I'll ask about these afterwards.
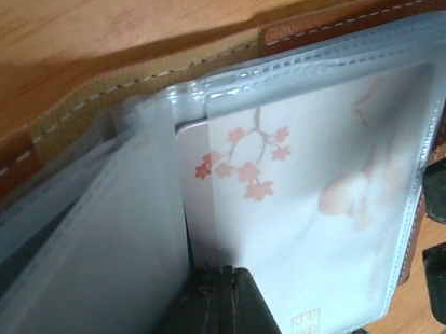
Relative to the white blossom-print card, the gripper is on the left.
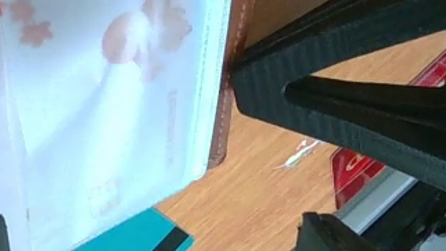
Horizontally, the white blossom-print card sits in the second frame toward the left.
